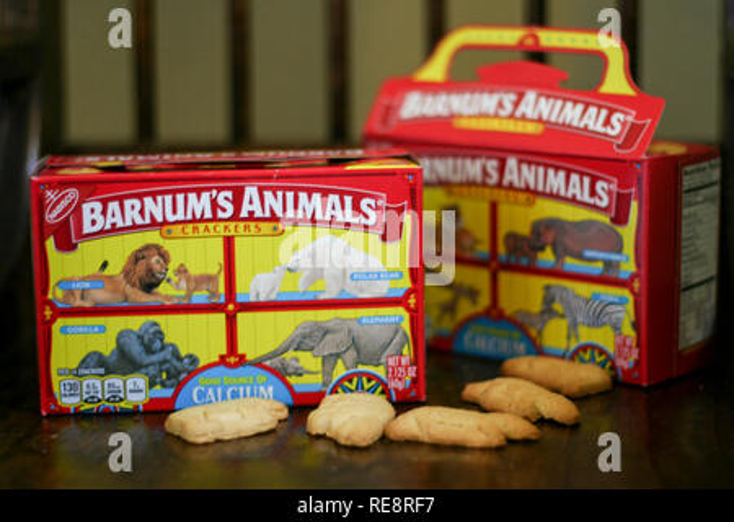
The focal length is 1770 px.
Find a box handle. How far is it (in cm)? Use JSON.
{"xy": [534, 43], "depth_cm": 64.1}
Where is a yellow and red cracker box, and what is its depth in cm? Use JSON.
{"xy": [227, 278], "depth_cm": 57.2}
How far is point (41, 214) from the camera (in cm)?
56.7
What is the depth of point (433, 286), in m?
0.650
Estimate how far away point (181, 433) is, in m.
0.551
